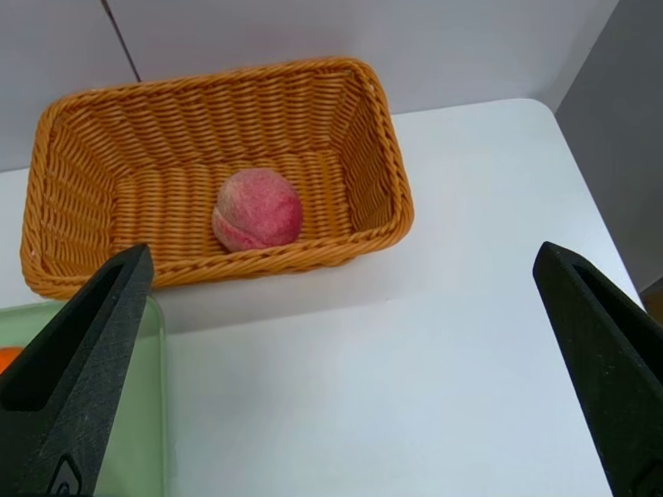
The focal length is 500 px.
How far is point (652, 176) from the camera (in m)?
0.731
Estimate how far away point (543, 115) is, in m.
0.519
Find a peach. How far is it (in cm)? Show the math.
Location: (258, 210)
Edge pixels: (213, 213), (301, 203)
Size in the image = sqrt((301 - 213)^2 + (213 - 203)^2) = 89 px
True size ≈ 7.2 cm
Distance from the camera = focal length * true size / size in the image = 500 * 7.2 / 89 = 40.4 cm
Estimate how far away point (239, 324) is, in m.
0.434
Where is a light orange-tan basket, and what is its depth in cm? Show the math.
Location: (56, 193)
Edge pixels: (25, 204), (400, 152)
Size in the image = sqrt((400 - 25)^2 + (204 - 152)^2) = 379 px
True size ≈ 29.6 cm
Distance from the camera = focal length * true size / size in the image = 500 * 29.6 / 379 = 39.1 cm
